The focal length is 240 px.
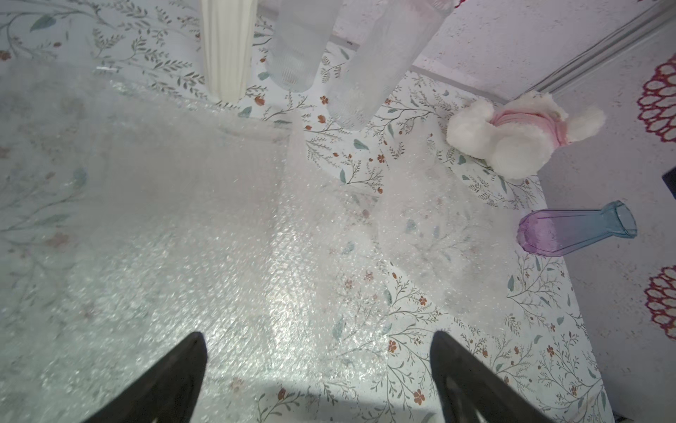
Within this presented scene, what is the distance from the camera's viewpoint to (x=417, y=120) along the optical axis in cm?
49.0

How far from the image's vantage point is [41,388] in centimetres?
20.8

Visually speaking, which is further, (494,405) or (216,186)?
(216,186)

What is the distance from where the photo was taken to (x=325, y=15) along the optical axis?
11.85 inches

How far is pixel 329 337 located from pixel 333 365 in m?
0.030

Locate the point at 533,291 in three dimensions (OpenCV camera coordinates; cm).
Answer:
(42.6, 15.4, 47.4)

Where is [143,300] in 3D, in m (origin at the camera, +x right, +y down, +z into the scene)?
(-0.188, 0.090, 0.250)

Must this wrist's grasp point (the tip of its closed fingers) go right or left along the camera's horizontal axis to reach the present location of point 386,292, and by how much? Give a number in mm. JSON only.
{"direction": "right", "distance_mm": 96}

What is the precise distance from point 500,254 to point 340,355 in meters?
0.381

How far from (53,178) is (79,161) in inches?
1.08

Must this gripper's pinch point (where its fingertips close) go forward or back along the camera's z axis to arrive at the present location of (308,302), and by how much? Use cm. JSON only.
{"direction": "forward", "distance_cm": 21.5}

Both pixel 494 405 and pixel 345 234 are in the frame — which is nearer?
pixel 494 405

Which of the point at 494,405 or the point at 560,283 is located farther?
the point at 560,283

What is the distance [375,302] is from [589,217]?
0.415 m

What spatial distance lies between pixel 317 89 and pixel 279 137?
125 millimetres

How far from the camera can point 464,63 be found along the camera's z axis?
1.909ft

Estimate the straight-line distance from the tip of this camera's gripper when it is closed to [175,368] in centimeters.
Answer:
5.1

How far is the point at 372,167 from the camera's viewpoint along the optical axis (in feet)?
1.353

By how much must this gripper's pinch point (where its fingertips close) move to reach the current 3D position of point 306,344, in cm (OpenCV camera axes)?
(-1.9, 10.8, 20.0)

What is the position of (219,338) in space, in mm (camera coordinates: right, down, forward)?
(-114, 135, 265)

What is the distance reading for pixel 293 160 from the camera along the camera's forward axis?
0.360m

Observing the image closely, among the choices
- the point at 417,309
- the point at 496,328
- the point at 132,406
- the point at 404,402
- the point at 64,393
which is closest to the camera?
the point at 132,406

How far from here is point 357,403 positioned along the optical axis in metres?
0.298

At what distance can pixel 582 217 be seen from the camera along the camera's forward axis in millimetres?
421

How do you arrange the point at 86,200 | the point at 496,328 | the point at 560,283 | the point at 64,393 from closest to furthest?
the point at 64,393 < the point at 86,200 < the point at 496,328 < the point at 560,283

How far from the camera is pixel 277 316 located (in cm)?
29.2

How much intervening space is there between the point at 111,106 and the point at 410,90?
51.6 centimetres
